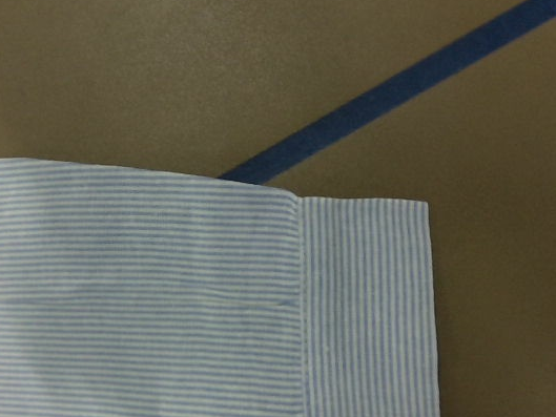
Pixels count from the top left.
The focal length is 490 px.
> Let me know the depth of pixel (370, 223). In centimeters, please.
Depth: 16.5 cm.
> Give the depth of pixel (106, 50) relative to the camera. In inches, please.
7.1 in.
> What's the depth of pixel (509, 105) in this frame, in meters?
Approximately 0.168 m.
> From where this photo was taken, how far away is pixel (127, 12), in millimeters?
I'd estimate 182 mm.
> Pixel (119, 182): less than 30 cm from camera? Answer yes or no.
yes
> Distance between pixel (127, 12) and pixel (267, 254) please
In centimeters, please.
It comes to 10.5 cm.
